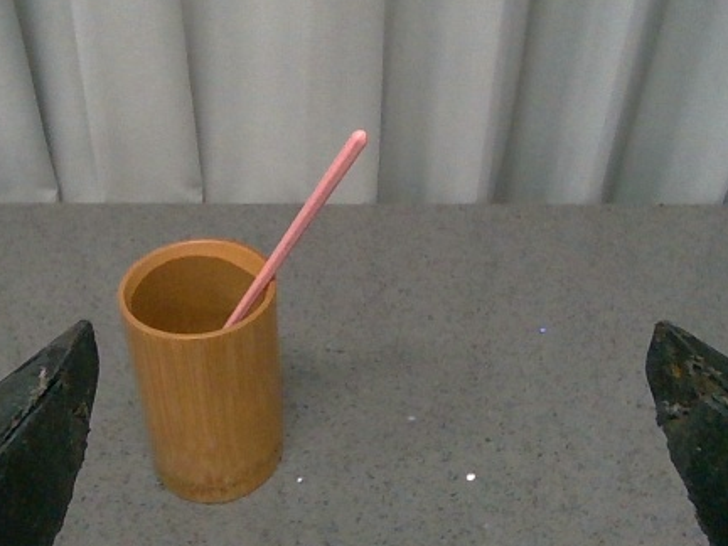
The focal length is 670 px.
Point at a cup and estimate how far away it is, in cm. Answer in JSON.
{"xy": [208, 378], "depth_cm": 32.7}
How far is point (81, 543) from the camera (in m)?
0.36
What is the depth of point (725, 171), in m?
0.64
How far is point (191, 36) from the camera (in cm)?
58.5
